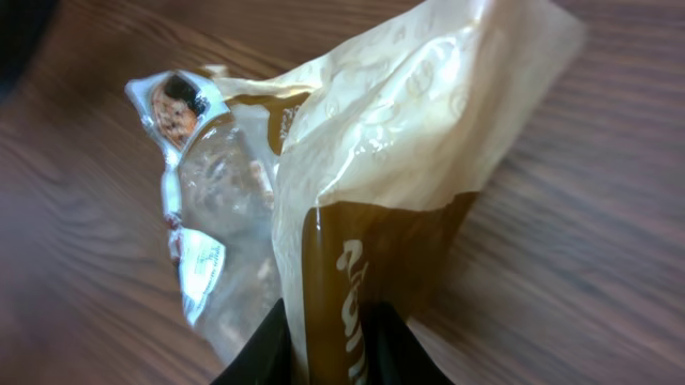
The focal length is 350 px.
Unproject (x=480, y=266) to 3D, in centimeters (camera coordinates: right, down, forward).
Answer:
(6.7, 3.6, 16.4)

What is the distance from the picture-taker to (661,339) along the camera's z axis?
13.5 cm

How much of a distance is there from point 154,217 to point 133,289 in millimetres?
53

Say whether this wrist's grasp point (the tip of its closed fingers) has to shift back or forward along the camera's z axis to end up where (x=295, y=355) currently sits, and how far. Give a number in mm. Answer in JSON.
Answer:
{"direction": "back", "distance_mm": 19}

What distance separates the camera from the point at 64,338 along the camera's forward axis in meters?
0.263

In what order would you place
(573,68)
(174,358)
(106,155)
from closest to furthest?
(573,68), (174,358), (106,155)

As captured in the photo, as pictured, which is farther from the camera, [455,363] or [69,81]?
[69,81]

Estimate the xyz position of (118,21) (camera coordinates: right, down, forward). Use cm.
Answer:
(-20.0, -15.3, 31.0)

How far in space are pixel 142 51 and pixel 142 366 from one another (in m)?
0.244

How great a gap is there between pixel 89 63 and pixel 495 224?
1.195ft

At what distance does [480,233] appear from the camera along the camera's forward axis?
16.7 cm

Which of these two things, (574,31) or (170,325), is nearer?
(574,31)

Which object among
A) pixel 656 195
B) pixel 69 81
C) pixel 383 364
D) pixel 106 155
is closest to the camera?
pixel 383 364

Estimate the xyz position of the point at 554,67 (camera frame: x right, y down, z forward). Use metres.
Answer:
(0.105, -0.060, 0.168)

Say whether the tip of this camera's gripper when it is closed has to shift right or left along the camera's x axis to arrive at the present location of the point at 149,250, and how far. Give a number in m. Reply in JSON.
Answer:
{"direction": "left", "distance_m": 0.135}

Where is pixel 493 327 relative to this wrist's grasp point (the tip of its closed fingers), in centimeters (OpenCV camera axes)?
(7.1, 2.7, 6.2)

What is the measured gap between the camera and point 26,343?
0.278 m

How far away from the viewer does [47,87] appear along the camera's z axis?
335 mm

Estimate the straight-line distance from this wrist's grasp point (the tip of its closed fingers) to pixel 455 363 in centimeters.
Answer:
9.6

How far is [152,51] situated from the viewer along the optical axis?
0.934 ft

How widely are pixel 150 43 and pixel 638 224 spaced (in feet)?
1.137

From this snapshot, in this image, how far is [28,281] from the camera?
0.291m

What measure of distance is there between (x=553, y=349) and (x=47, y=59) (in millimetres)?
476

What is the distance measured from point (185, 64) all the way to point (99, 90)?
10.0 cm

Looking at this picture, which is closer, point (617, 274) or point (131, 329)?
point (617, 274)

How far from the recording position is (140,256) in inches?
9.77

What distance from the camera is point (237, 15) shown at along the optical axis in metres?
0.256
